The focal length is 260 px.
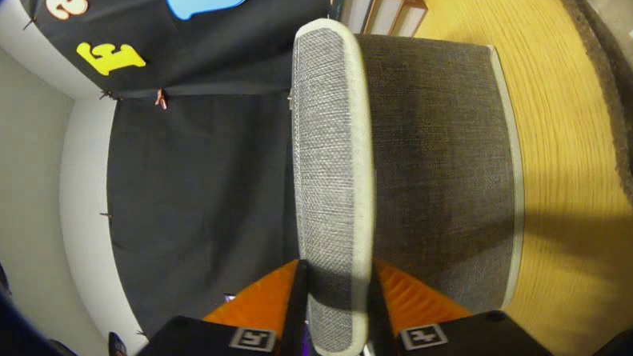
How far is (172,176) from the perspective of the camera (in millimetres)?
1130

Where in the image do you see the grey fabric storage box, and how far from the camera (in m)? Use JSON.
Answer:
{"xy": [445, 177], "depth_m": 0.161}

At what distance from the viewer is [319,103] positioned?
0.120 metres

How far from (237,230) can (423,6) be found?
108.6cm

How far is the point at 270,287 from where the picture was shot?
0.360 ft

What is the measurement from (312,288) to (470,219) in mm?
121

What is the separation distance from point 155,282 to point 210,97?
43.53 inches

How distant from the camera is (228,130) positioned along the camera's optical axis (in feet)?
3.775

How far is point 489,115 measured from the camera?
0.166 m

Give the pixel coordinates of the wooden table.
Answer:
(572,242)

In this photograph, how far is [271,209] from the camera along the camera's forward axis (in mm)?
1088

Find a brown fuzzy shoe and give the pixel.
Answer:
(629, 96)

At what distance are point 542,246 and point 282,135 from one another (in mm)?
1078

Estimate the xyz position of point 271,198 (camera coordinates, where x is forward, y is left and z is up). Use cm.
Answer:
(109.6, 18.9, -10.2)

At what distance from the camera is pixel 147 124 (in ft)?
3.869

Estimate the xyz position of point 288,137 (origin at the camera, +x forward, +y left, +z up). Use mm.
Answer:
(1131, 124, 202)

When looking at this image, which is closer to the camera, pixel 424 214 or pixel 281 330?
pixel 281 330

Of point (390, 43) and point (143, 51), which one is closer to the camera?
point (390, 43)

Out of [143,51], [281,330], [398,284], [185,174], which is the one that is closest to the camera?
[281,330]

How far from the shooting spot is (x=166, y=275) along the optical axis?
1049 millimetres
